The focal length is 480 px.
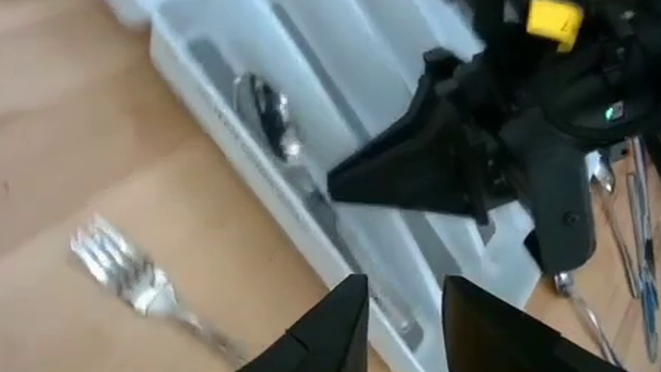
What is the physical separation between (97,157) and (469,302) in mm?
202

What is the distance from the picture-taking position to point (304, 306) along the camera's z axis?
10.67 inches

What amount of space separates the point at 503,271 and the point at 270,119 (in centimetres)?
20.7

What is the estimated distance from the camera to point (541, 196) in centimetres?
17.6

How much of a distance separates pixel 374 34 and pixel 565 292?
0.28 m

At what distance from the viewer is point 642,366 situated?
0.47 m

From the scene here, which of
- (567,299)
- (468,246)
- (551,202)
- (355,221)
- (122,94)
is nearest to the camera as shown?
(551,202)

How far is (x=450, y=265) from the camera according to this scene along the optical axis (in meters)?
0.34

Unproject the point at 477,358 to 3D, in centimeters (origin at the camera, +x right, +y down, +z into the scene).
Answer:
(2.5, 2.9, 7.8)

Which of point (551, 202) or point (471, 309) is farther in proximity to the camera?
point (551, 202)

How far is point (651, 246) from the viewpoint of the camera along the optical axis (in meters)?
0.54

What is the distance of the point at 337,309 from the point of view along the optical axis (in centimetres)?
8.3

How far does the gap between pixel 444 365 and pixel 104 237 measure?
0.21 meters

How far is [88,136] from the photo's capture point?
0.23 m

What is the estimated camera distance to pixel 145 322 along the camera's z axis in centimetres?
22.3

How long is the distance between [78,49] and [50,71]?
0.059 feet

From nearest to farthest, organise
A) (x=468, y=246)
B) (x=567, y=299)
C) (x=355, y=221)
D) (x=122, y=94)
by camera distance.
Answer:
(x=122, y=94) → (x=355, y=221) → (x=468, y=246) → (x=567, y=299)

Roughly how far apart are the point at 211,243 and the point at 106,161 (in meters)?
0.07

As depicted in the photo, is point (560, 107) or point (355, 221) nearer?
point (560, 107)

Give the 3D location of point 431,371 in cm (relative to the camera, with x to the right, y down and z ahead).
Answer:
(6.2, 11.4, 28.2)

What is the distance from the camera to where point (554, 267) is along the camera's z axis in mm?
178

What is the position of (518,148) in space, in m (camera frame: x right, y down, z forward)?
(0.073, -0.014, 0.184)
